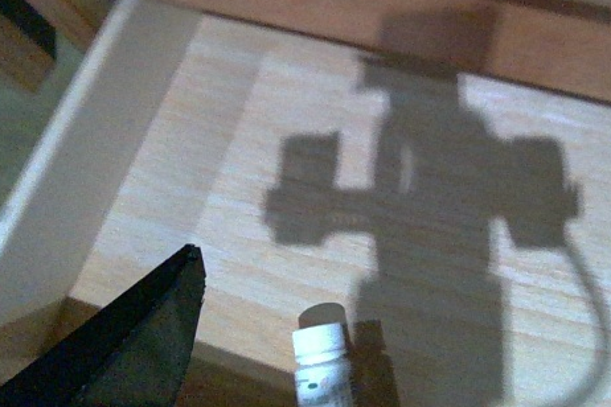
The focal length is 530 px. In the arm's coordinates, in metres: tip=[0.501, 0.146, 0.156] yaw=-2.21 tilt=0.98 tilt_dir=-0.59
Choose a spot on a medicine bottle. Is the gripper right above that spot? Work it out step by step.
Medicine bottle: pixel (325, 394)
Spot straight below the gripper: (412, 355)
Gap right in the image ≈ -0.042 m
Gap up in the image ≈ -0.020 m
Image right, in the arm's axes = (cos(yaw), sin(yaw)) = (cos(-2.21), sin(-2.21)) = (-0.597, -0.803)
Image up, in the arm's axes = (-sin(yaw), cos(yaw)) = (0.803, -0.597)
Move = gap right · image right + gap up · image up = -0.042 · (-0.597, -0.803) + (-0.020) · (0.803, -0.597) = (0.009, 0.046) m
Goal = tip + move = (0.501, 0.146) + (0.009, 0.046) = (0.510, 0.192) m
Distance to move = √(0.009² + 0.046²) = 0.047 m
Lined up (within 0.02 m)? 0.047 ≥ 0.02, so no
